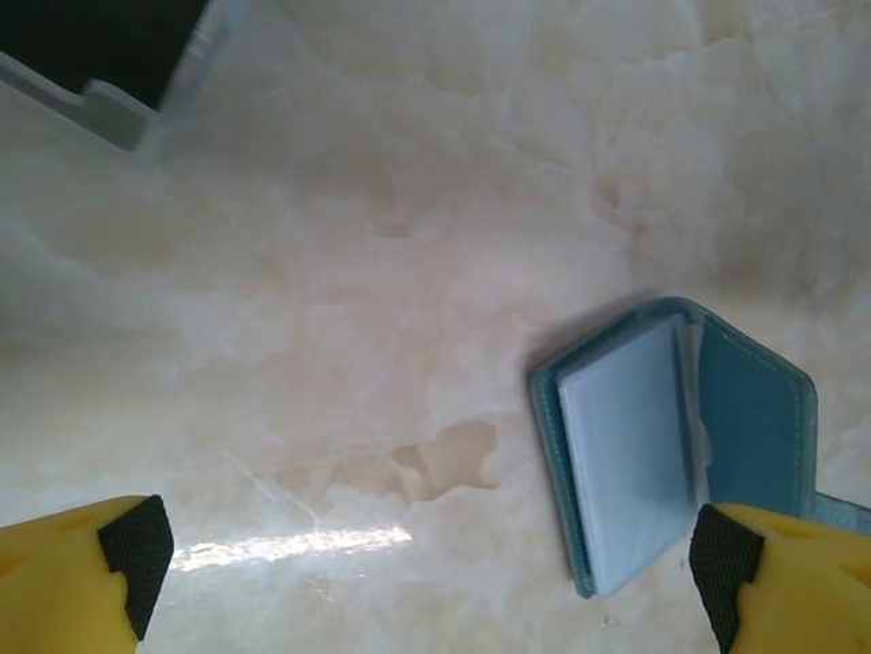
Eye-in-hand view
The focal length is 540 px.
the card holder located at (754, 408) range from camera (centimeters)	18.3
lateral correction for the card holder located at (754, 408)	right
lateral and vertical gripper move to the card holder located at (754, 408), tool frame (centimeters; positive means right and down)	11.1, 3.2
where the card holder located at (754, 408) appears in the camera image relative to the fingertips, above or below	above
